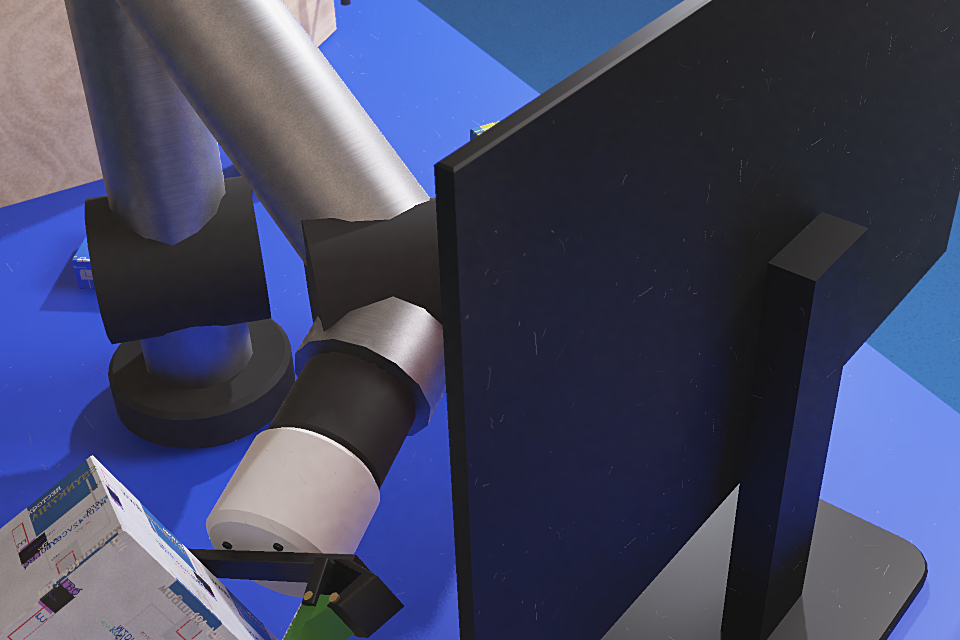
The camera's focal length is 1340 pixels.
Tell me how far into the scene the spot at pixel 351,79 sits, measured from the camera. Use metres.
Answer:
1.394
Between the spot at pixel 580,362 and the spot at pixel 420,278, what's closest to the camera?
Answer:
spot at pixel 580,362
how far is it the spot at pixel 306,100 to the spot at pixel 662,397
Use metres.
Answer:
0.265
